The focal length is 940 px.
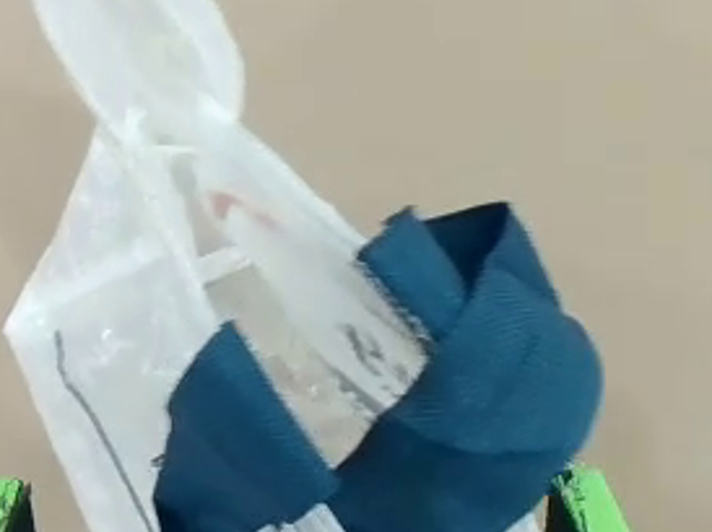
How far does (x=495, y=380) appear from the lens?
0.629 ft

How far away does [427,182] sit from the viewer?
487mm

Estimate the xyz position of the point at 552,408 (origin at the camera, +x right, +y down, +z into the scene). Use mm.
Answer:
(41, 30, 193)

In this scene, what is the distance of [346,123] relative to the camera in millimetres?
480

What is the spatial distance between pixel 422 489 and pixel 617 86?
1.244ft

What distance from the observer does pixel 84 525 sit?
0.429 m

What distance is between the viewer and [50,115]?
45.2 cm

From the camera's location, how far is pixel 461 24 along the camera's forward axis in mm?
503

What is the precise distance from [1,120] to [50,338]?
0.379ft

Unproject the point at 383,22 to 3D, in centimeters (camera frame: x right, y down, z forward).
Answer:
(1.5, -13.0, 49.2)

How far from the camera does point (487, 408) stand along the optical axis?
0.192m

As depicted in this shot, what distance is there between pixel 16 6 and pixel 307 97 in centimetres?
16.0

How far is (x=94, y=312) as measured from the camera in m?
0.419

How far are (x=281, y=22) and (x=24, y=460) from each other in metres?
0.257

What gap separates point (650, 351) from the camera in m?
0.511

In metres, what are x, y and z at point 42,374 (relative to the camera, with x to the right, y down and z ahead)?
(-0.147, 0.052, 0.425)

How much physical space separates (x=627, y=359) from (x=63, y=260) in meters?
0.303

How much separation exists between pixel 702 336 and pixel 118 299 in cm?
32.6
